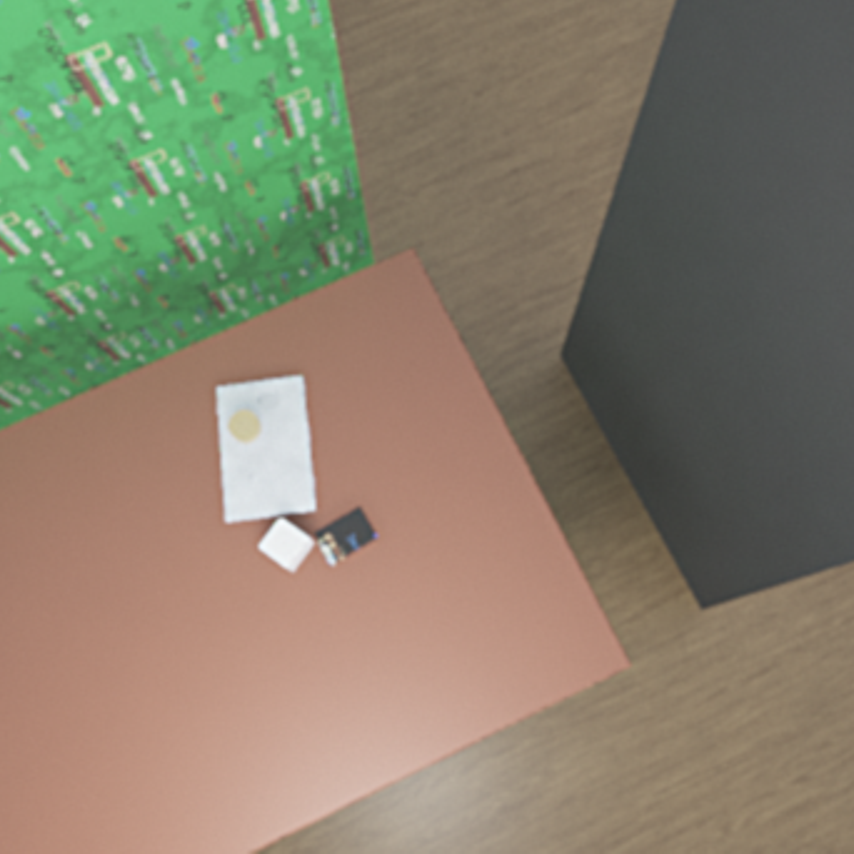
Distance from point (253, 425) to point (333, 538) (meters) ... 0.153 m
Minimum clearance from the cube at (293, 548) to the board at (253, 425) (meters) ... 0.011 m
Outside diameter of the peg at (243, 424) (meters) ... 0.036 m
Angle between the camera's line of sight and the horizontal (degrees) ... 74 degrees
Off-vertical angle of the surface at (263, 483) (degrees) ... 88 degrees
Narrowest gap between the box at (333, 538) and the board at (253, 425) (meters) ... 0.022 m
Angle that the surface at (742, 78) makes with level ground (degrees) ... 90 degrees
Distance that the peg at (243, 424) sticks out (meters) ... 0.016 m
